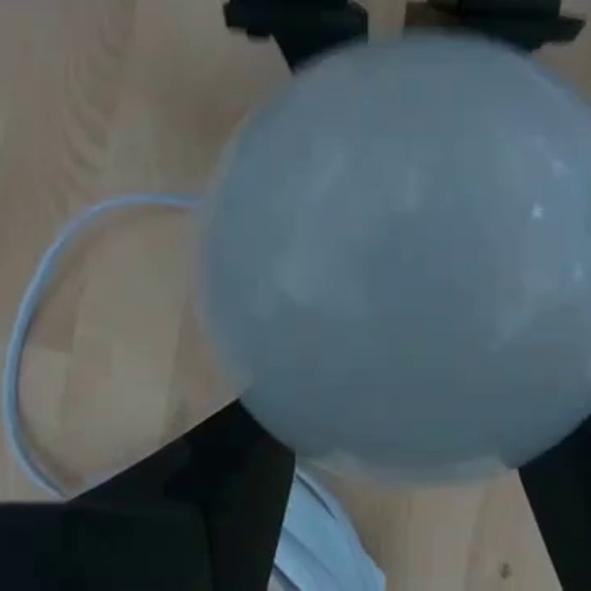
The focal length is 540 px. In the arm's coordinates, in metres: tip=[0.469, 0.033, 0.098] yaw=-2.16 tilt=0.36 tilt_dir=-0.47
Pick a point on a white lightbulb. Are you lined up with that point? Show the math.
White lightbulb: pixel (422, 255)
Going straight down, the gripper lands at: (403, 389)
Gap right in the image ≈ 0.000 m
Gap up in the image ≈ 0.024 m
Image right, in the arm's axes = (cos(yaw), sin(yaw)) = (cos(-2.16), sin(-2.16)) = (-0.556, -0.831)
Image up, in the arm's axes = (-sin(yaw), cos(yaw)) = (0.831, -0.556)
Move = gap right * image right + gap up * image up = 0.000 * (-0.556, -0.831) + 0.024 * (0.831, -0.556) = (0.020, -0.013) m
Goal = tip + move = (0.469, 0.033) + (0.020, -0.013) = (0.489, 0.020) m
Distance to move = sqrt(0.020^2 + (-0.013)^2) = 0.024 m
Lined up (within 0.02 m)? 0.024 >= 0.02, so no
